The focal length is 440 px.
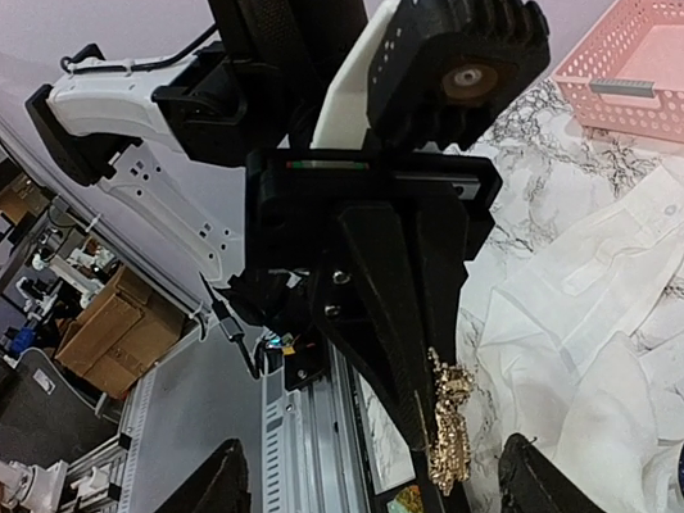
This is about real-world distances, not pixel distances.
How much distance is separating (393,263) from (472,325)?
1.001ft

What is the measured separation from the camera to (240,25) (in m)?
0.183

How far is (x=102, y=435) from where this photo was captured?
49.96 inches

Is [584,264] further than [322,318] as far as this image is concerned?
Yes

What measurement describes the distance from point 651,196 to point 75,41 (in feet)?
2.523

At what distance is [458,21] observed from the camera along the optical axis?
3.12 inches

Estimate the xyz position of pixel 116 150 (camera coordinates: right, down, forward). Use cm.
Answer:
(-23.8, -10.8, 40.9)

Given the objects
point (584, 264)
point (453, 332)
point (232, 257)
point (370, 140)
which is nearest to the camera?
point (453, 332)

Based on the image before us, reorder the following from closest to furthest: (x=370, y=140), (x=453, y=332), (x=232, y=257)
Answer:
(x=453, y=332)
(x=370, y=140)
(x=232, y=257)

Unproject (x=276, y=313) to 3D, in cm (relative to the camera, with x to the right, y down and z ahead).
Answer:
(-8.3, 7.2, 54.9)

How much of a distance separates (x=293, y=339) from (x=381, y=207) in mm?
438

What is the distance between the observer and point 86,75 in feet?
1.010

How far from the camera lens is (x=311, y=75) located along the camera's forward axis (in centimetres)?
18.6

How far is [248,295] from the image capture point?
0.509 m

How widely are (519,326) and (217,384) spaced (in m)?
0.491

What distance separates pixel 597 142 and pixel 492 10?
0.464 meters

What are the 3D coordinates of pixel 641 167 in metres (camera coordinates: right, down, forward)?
(0.314, -0.091, 0.380)

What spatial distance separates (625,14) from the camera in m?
0.466

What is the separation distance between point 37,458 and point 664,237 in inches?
70.62

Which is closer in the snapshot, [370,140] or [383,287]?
[383,287]

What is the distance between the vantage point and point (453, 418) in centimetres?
11.6

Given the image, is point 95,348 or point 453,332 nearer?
point 453,332

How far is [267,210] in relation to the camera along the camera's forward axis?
14.1 cm
